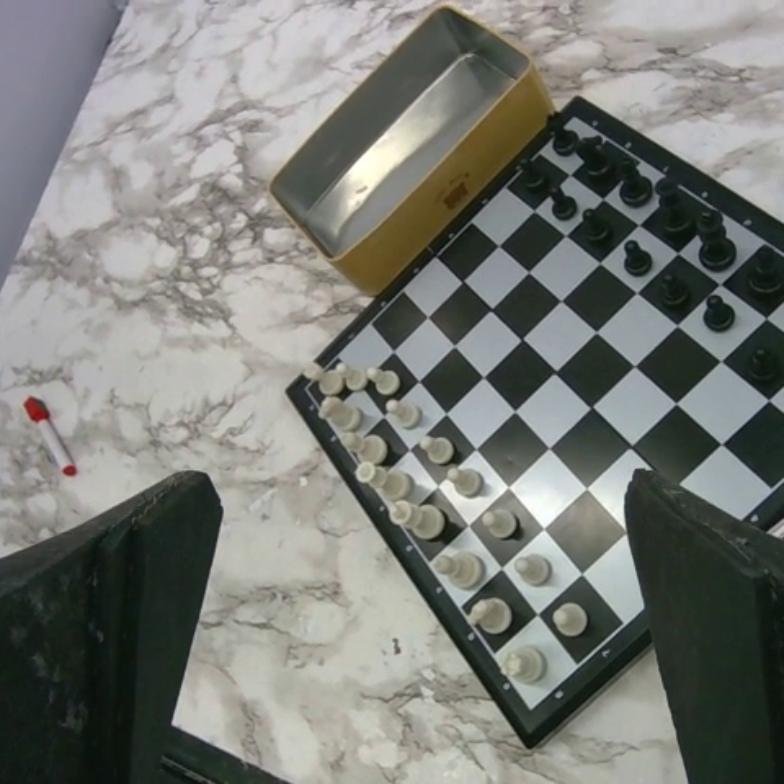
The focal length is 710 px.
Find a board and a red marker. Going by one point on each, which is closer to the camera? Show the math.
Board: at (580, 384), depth ≈ 40.0 cm
Red marker: at (38, 412), depth ≈ 63.8 cm
Depths: 40.0 < 63.8
Closer: board
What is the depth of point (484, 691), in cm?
38.5
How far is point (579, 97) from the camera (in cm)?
47.1
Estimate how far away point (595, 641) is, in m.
0.352
